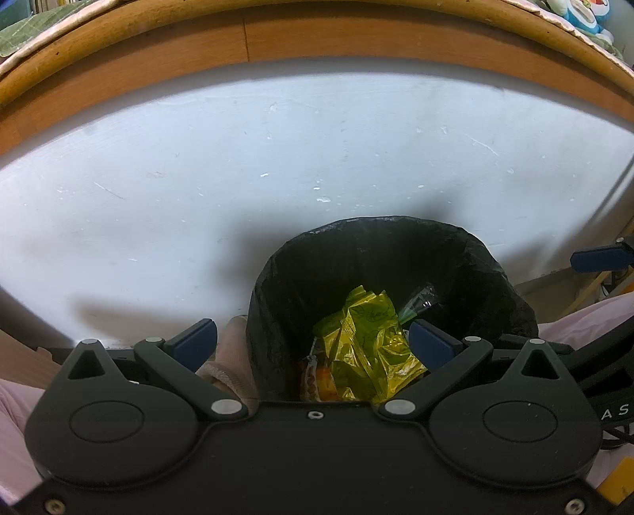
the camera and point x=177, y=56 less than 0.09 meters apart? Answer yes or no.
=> No
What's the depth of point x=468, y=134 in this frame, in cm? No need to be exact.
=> 28 centimeters
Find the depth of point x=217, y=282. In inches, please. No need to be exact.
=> 17 inches
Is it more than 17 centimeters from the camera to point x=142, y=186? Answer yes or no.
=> Yes
